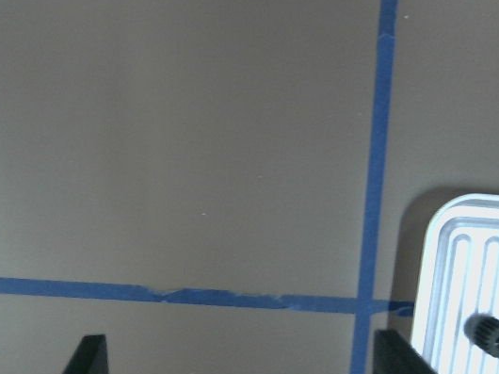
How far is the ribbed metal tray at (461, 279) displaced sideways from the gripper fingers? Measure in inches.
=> 5.8 inches right
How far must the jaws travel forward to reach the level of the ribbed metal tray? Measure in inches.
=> Approx. 4.3 inches
